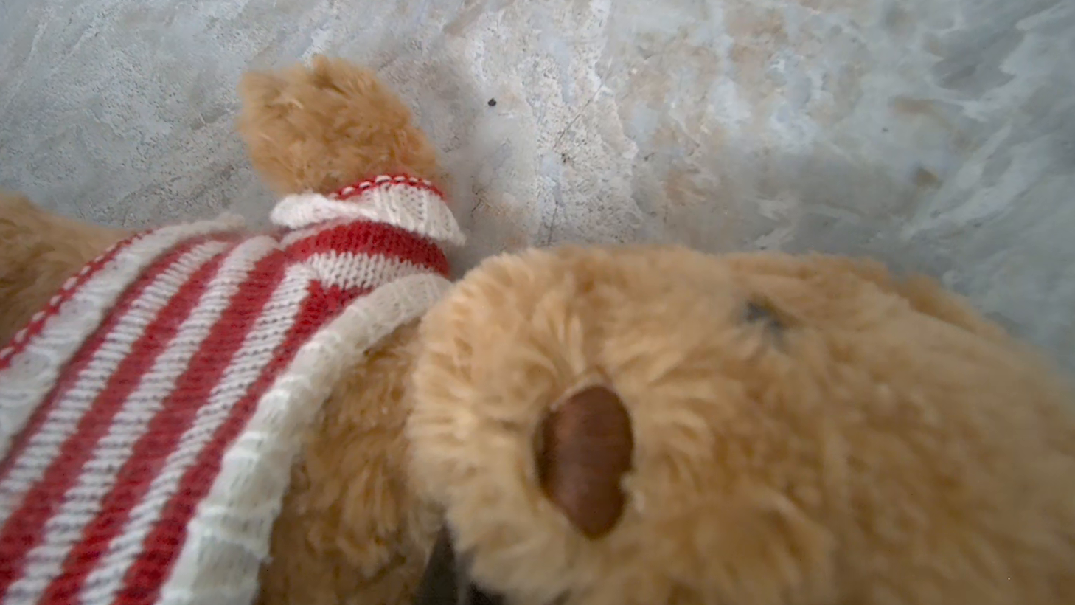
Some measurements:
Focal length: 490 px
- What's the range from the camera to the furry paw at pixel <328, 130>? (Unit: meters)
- Roughly 0.136 meters.
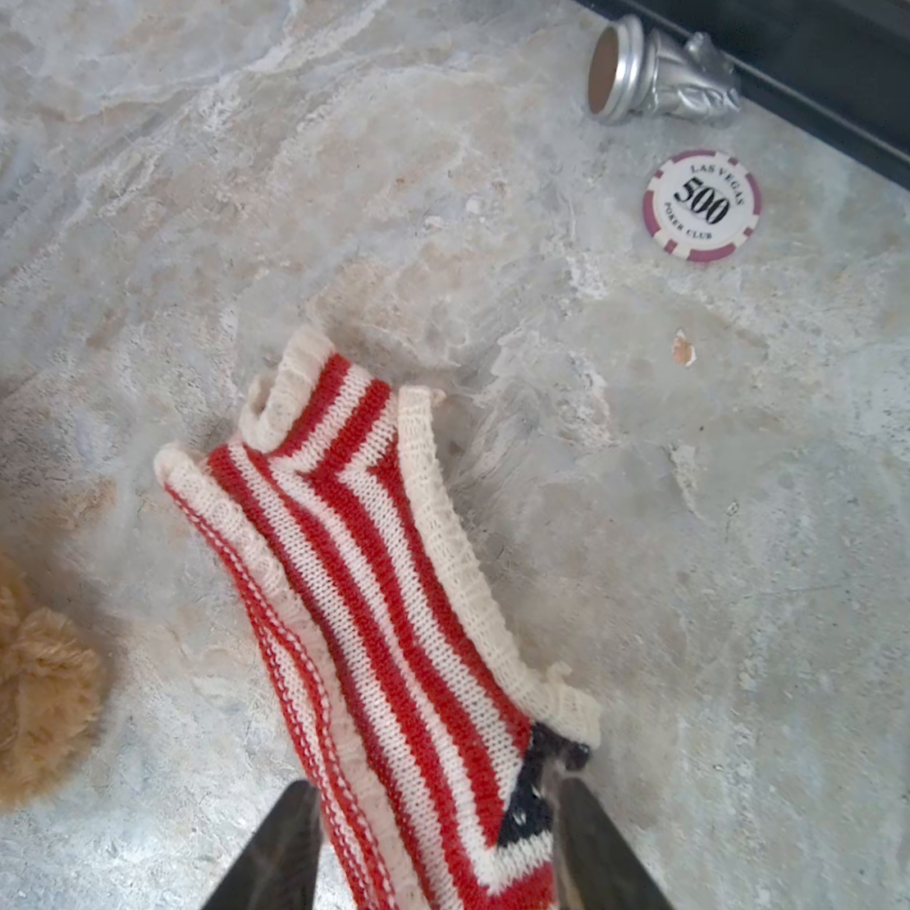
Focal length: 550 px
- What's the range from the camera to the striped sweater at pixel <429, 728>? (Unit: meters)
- Roughly 0.172 meters.
